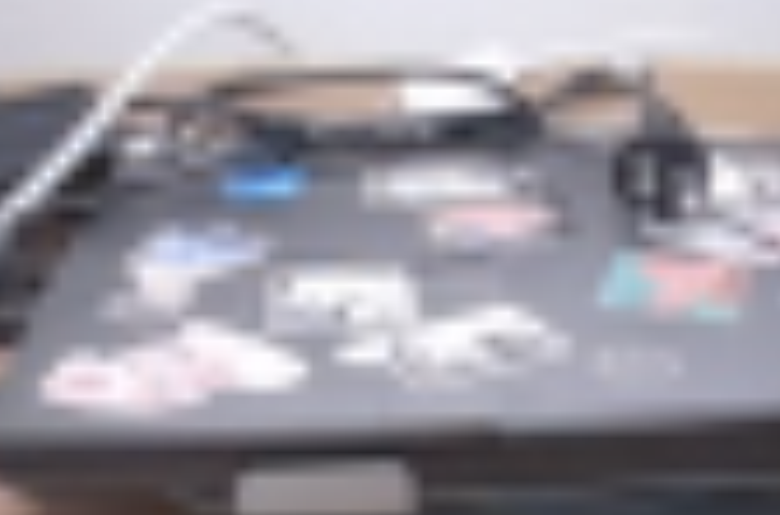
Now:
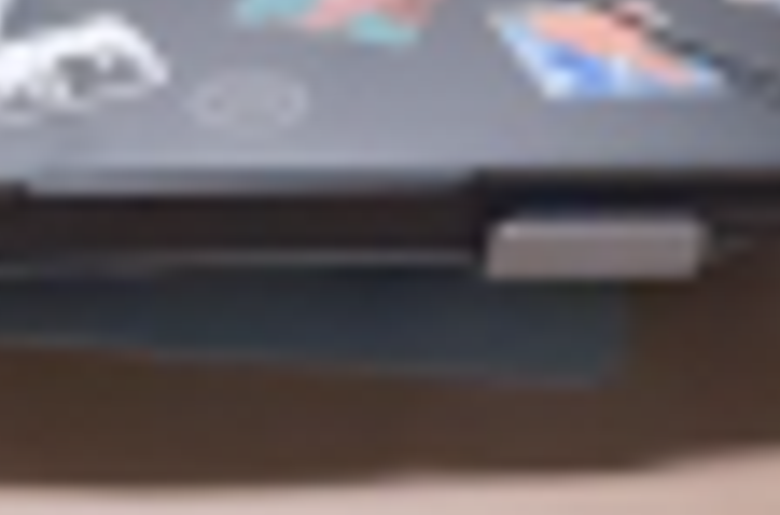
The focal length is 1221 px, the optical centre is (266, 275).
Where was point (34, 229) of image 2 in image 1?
[492, 460]
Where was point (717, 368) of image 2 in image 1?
out of view
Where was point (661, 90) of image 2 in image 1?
out of view
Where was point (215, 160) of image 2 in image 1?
[628, 404]
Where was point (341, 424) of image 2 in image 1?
out of view
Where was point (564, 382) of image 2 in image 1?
out of view
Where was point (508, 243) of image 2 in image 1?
out of view
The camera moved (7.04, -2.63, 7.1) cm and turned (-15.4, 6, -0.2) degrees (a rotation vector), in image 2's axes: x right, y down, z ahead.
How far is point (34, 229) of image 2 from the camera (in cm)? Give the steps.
In image 1: (492, 460)
Lens distortion: small
Without the rotation = (492, 460) rotated by (15.4, -6, 0.2) degrees = (360, 130)
Shift in x = 360 - 34 = 326 px
Pixels from centre = 360 - 266 = 94 px
Depth = (focal length * move right - pixels from centre * move ahead) / shift = (1221 * 7.04 - 94 * 7.1) / 326 = (8595.84 - 667.4) / 326 = 7928.44 / 326 = 24.3 cm
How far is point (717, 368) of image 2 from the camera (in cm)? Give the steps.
In image 1: out of view, so can't triangulate
Estimated depth: about 27.7 cm
